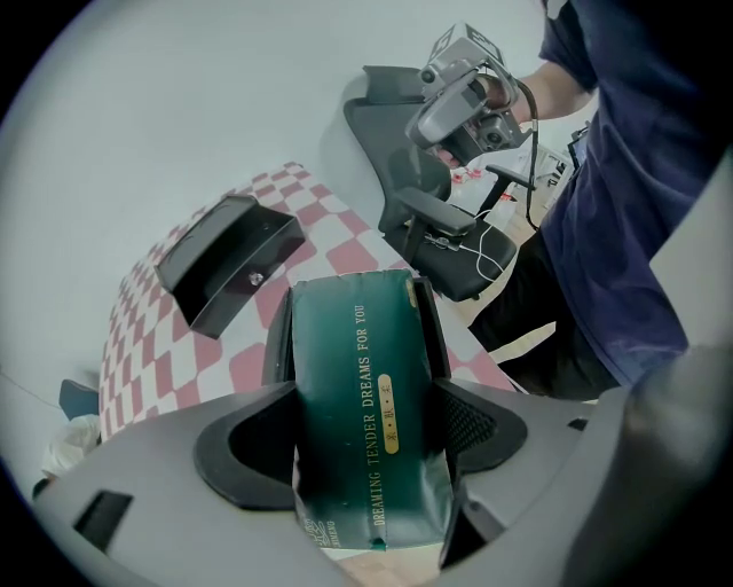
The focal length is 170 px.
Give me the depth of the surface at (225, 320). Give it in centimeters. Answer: That's 22.5 cm.
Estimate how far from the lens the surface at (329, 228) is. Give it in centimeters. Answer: Estimated at 32.6 cm.
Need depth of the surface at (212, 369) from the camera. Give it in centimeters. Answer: That's 19.9 cm.
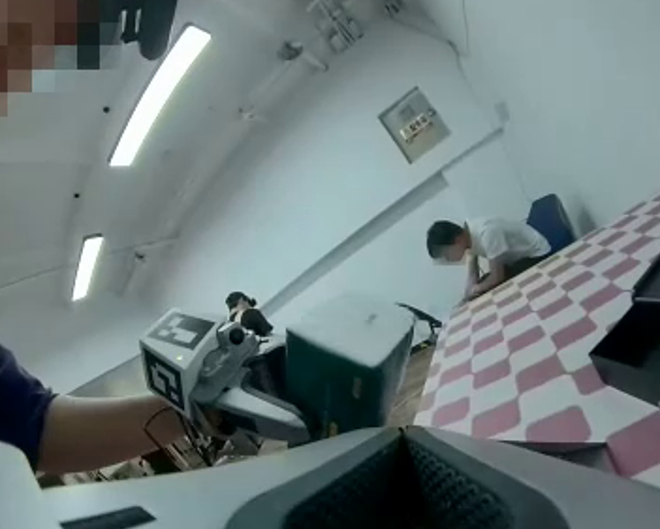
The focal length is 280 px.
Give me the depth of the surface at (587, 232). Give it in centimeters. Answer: That's 157.6 cm.
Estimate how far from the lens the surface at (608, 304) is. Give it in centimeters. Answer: Estimated at 36.0 cm.
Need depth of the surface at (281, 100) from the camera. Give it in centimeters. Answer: That's 299.0 cm.
